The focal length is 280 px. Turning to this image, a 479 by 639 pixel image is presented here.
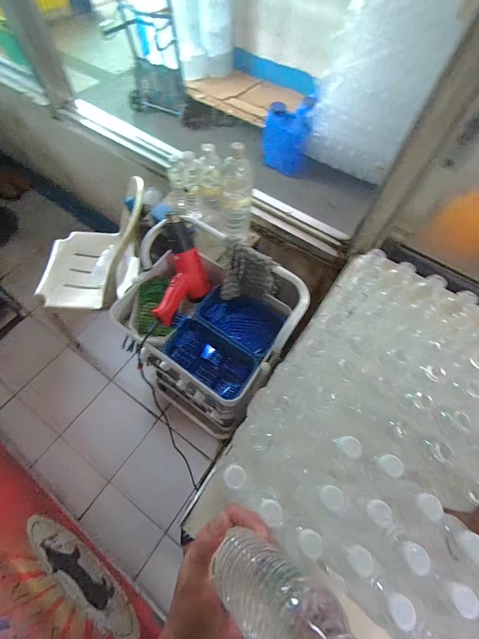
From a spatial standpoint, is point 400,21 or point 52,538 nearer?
point 52,538

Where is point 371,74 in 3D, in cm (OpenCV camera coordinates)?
(69.0, -128.6, 146.8)

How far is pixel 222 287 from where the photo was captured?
2.483ft

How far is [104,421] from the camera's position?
1.197 meters

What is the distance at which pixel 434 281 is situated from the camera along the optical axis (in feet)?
1.726

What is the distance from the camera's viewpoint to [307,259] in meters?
0.860

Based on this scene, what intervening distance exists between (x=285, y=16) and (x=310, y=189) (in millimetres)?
1172

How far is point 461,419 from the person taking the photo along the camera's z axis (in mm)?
407

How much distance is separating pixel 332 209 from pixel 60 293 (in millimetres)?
1931

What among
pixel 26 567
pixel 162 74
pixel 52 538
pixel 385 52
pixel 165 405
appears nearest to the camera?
pixel 26 567

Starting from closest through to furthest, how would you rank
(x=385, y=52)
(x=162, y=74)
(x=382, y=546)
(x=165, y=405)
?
1. (x=382, y=546)
2. (x=165, y=405)
3. (x=385, y=52)
4. (x=162, y=74)

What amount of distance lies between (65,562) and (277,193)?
8.216 ft

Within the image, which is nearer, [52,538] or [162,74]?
[52,538]

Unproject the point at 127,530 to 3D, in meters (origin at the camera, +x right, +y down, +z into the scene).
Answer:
(-0.429, 0.806, 1.069)

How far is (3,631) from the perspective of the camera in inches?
20.04

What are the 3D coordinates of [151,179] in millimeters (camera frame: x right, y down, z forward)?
(-317, -503, 1008)

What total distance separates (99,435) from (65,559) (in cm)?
44.4

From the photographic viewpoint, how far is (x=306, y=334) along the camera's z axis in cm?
55.9

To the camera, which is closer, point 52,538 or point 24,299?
point 52,538

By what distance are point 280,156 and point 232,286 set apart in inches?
70.50

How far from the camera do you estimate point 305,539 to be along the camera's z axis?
32.4 cm

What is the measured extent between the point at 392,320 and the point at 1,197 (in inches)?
80.15

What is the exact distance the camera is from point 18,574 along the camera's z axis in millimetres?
625
